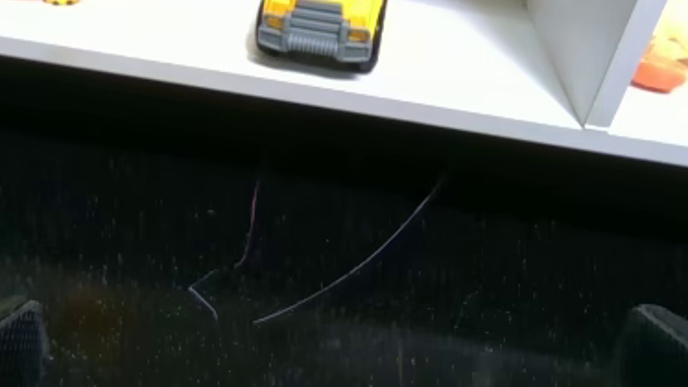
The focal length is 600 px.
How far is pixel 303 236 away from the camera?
0.341 metres

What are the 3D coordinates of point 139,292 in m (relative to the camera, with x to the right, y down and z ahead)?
(-0.102, 0.049, 0.292)

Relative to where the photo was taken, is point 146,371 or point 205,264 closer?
point 146,371

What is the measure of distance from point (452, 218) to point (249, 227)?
12.4 centimetres

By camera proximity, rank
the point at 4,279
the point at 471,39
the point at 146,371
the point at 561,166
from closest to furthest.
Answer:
1. the point at 146,371
2. the point at 4,279
3. the point at 471,39
4. the point at 561,166

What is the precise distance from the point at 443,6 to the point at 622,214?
179 mm

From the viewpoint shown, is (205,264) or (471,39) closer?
(205,264)

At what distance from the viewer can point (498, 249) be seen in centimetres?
35.8

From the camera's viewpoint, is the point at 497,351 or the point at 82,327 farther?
the point at 497,351

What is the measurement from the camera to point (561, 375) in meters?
0.293

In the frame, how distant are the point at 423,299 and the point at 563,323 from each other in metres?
0.072

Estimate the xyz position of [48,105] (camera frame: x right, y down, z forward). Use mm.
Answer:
(-209, -62, 405)

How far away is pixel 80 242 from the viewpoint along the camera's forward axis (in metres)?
0.311

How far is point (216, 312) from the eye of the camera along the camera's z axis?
0.952ft

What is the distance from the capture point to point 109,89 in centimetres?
43.1

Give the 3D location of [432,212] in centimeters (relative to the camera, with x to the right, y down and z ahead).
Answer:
(5.4, 1.1, 37.5)

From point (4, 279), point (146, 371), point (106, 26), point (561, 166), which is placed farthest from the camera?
point (561, 166)

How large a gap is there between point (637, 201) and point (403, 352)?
220mm

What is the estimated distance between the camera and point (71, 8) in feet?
1.063

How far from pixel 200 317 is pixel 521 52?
0.775 ft

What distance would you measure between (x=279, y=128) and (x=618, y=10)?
8.95 inches

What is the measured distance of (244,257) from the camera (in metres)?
0.321

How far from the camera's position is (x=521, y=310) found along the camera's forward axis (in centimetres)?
32.3
